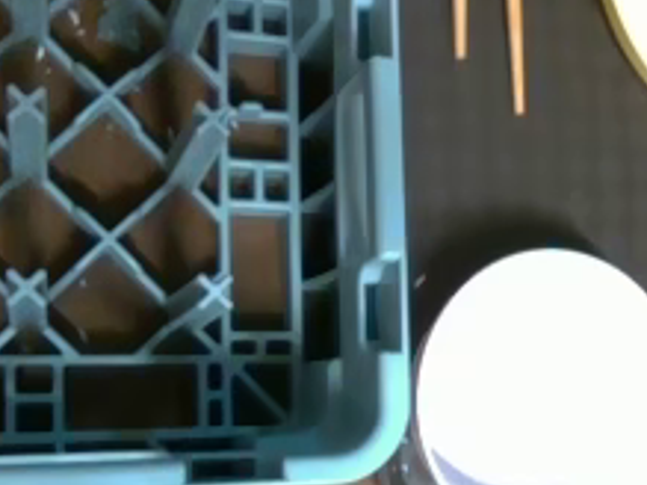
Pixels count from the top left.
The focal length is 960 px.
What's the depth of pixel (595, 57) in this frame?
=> 44.8 cm from the camera.
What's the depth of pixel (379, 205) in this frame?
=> 30.6 cm from the camera.
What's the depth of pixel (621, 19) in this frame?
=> 44.3 cm from the camera.
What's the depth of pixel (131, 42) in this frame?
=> 38.6 cm from the camera.
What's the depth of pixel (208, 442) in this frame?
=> 36.2 cm from the camera.
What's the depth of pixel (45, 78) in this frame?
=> 37.4 cm from the camera.
